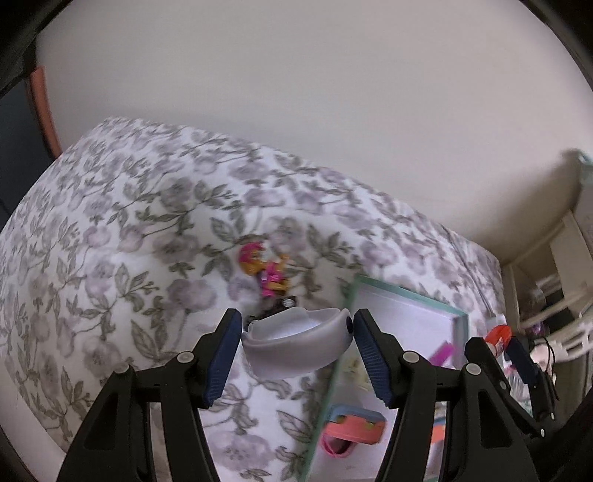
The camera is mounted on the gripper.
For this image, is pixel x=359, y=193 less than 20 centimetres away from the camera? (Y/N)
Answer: N.
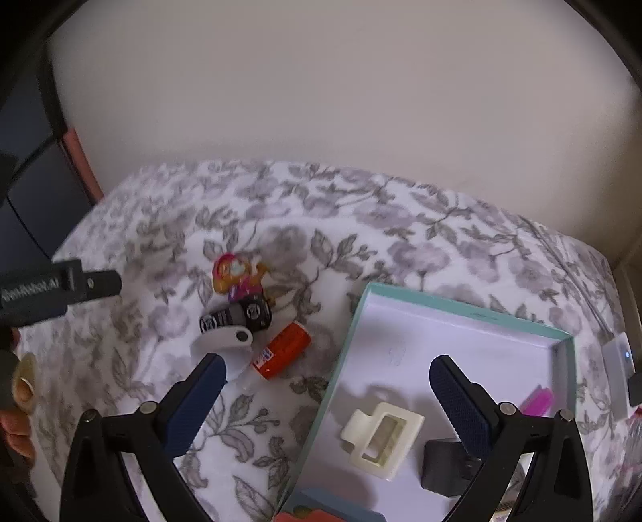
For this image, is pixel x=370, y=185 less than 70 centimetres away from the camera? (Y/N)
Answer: Y.
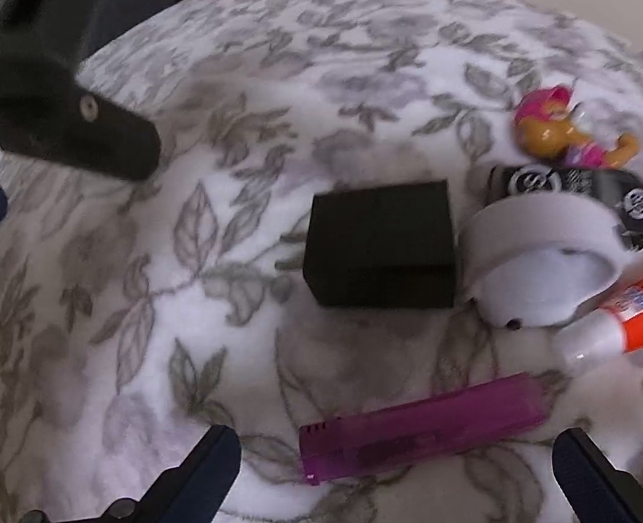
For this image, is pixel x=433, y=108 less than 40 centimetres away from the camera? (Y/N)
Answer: Y.
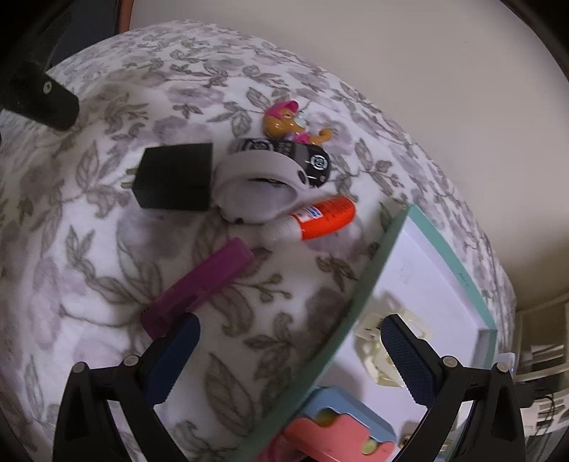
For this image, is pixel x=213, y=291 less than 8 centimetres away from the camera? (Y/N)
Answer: N.
